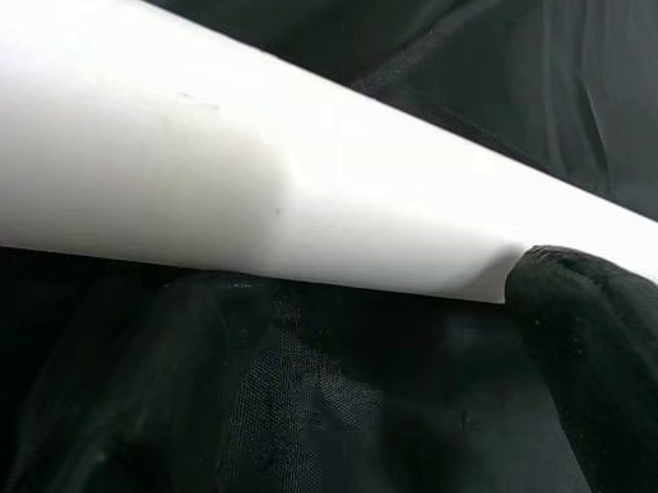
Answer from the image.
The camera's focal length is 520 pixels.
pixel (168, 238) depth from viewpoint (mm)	73
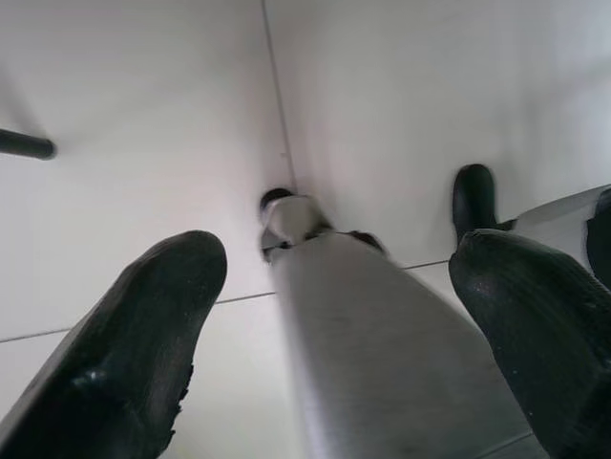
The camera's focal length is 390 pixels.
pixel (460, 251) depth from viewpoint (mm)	104
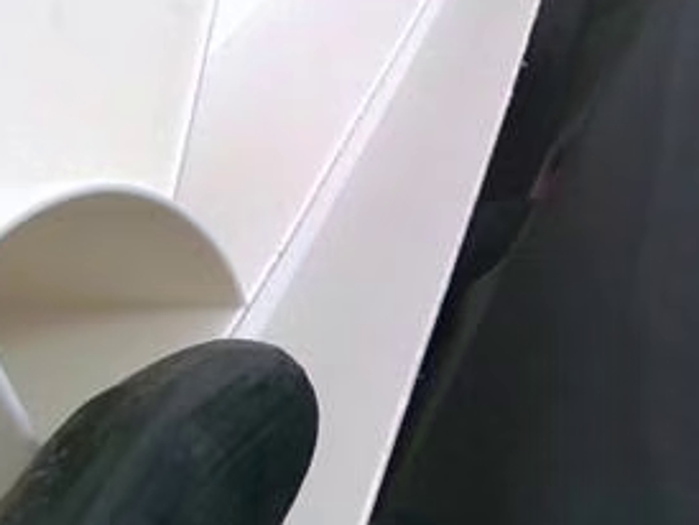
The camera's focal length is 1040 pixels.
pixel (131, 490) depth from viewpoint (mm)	72
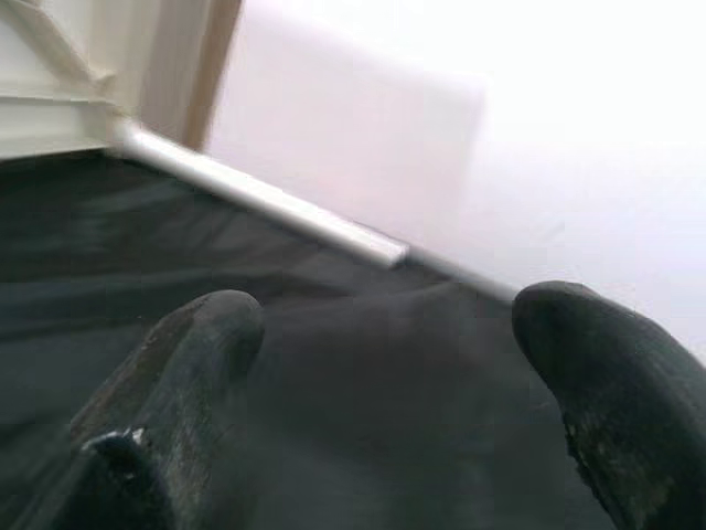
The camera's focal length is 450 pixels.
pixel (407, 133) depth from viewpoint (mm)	592
